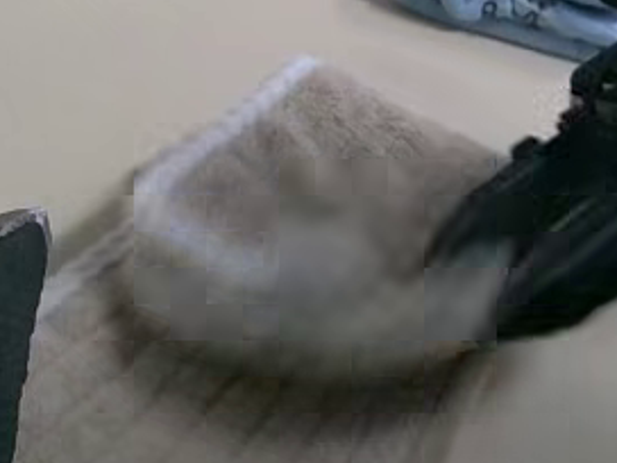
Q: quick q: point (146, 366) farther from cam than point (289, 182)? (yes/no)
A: No
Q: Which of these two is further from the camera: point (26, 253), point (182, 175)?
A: Point (182, 175)
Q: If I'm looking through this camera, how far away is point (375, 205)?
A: 29.8 cm
